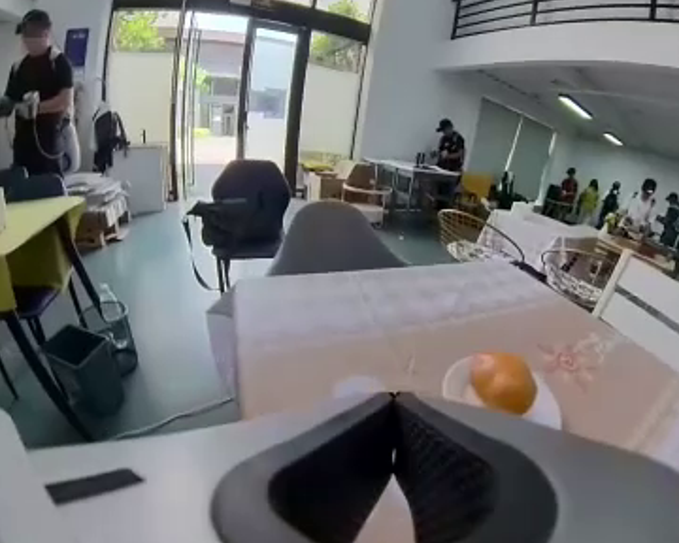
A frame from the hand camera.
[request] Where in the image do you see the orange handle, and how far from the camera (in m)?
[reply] Not in frame
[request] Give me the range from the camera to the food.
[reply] 0.25m
